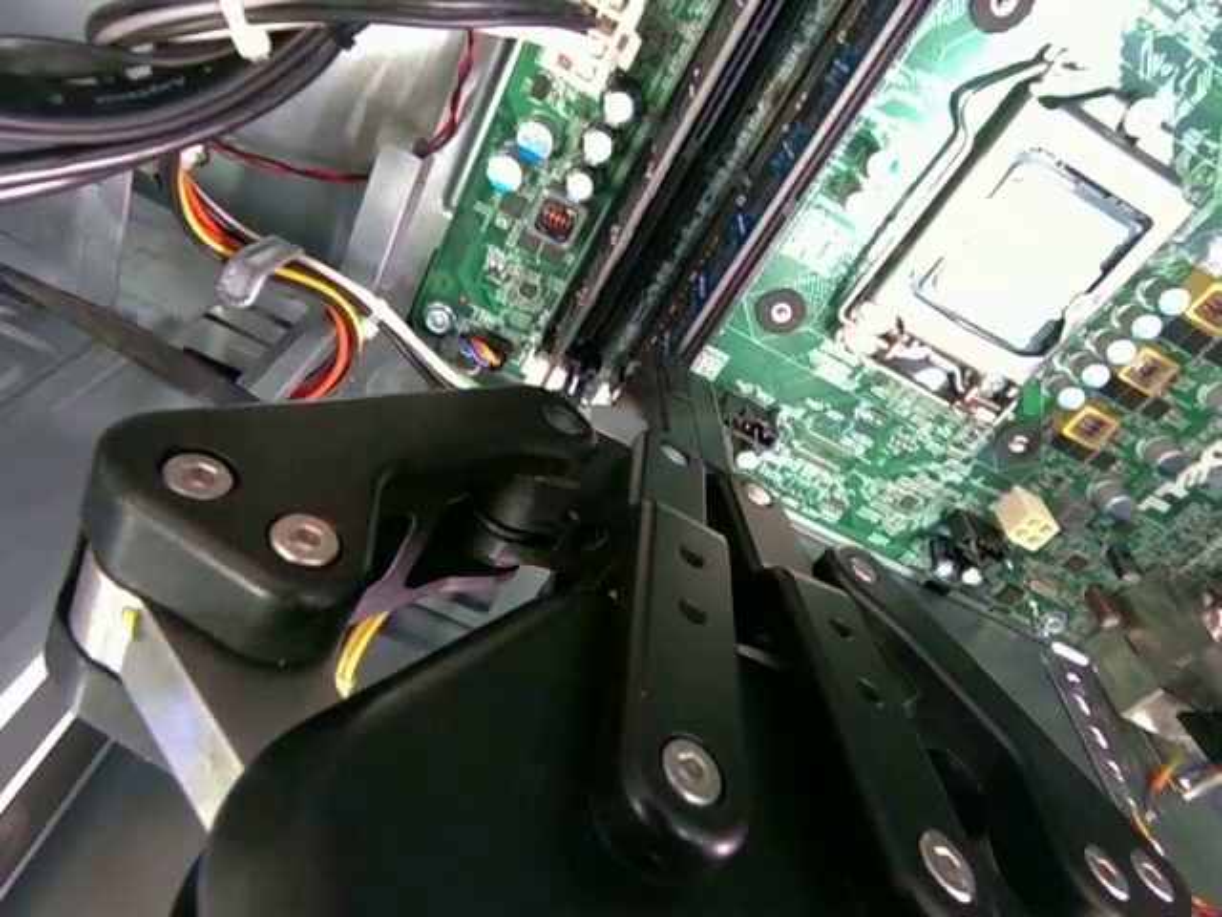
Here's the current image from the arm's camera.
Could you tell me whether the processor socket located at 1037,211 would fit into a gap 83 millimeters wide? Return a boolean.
True
